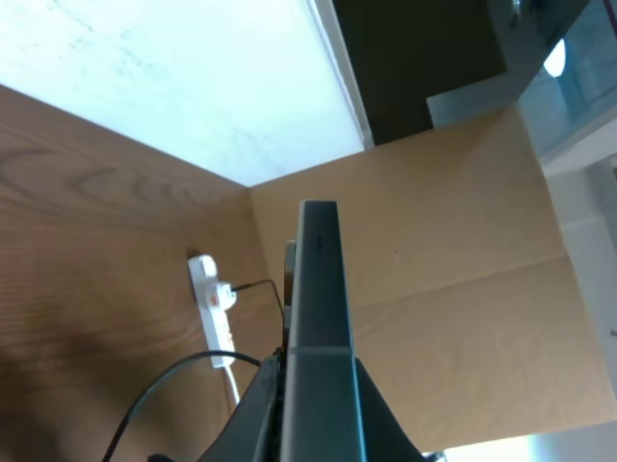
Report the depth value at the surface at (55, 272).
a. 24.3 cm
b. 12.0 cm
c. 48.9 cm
c. 48.9 cm

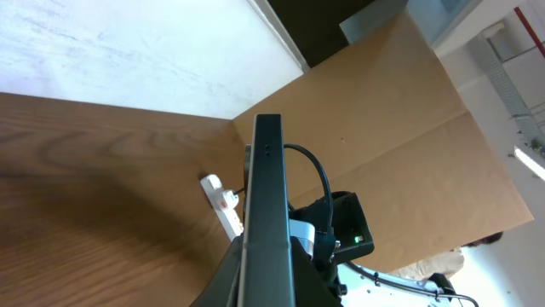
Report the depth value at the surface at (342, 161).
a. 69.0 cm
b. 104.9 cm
b. 104.9 cm

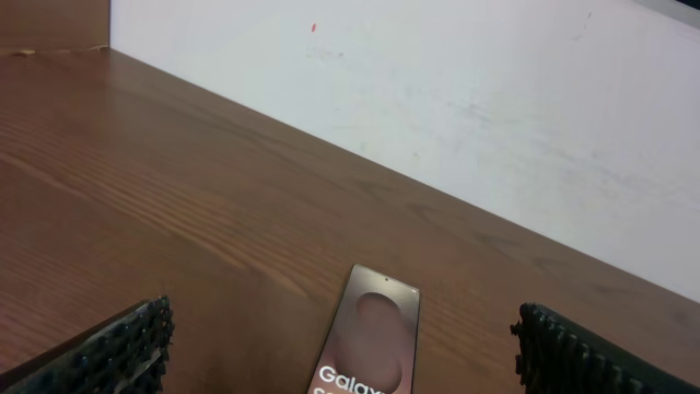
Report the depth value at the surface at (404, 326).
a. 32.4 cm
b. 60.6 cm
a. 32.4 cm

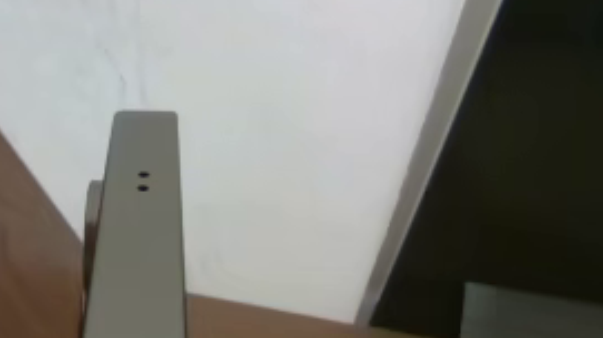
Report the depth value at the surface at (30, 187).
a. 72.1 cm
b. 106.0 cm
a. 72.1 cm

